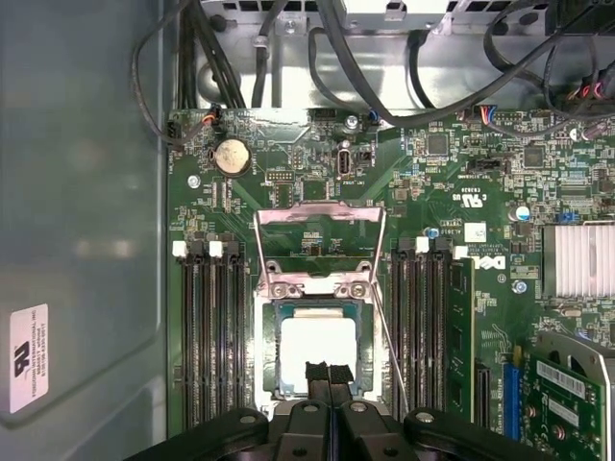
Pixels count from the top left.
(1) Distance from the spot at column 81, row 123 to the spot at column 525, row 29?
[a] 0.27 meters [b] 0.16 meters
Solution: [a] 0.27 meters
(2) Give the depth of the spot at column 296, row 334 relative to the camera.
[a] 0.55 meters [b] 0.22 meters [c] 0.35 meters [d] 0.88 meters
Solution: [b] 0.22 meters
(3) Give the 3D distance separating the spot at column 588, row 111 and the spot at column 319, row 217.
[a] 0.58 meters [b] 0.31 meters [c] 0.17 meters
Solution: [c] 0.17 meters
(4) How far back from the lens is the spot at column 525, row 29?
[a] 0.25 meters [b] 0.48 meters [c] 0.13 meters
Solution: [a] 0.25 meters
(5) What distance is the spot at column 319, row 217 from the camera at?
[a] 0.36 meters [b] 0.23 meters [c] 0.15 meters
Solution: [b] 0.23 meters
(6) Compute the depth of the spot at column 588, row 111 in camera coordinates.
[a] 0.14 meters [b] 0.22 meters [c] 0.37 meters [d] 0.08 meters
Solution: [b] 0.22 meters
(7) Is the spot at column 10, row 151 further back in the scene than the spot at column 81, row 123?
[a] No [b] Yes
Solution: [a] No
